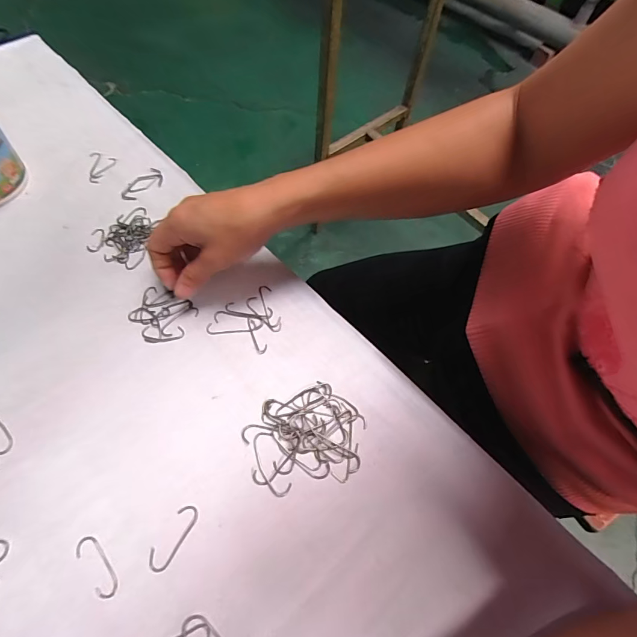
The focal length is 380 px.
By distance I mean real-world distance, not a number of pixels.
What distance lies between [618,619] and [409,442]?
0.15 metres

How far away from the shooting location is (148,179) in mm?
406

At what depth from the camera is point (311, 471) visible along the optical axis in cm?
28.6

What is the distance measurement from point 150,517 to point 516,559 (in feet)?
0.86

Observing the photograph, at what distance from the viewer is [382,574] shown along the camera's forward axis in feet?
0.84

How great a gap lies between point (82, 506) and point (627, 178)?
0.39 m

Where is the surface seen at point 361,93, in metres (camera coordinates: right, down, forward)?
(0.198, -1.035, 1.728)

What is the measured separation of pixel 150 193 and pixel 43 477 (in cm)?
27.9

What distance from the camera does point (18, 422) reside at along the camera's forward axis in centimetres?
29.0

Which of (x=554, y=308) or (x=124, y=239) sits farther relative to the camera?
(x=124, y=239)

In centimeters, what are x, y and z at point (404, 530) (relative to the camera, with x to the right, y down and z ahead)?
(6.2, 15.2, 27.0)

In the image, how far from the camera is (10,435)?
0.937 ft

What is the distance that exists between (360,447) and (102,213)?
0.34 meters

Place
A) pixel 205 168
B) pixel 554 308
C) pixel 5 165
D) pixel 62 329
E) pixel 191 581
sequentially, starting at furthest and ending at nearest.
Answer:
pixel 205 168, pixel 5 165, pixel 62 329, pixel 554 308, pixel 191 581

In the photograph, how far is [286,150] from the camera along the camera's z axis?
1.54m

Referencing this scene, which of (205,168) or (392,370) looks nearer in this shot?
(392,370)

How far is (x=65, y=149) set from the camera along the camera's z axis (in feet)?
1.39

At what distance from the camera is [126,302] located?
34.0 centimetres

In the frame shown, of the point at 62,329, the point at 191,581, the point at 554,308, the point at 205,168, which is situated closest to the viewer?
the point at 191,581

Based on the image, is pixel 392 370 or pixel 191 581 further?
pixel 392 370

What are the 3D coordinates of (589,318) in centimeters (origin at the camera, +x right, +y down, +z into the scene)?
(17.8, 0.0, 24.6)

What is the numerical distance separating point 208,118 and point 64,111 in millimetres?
1288

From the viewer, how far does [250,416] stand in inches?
11.85
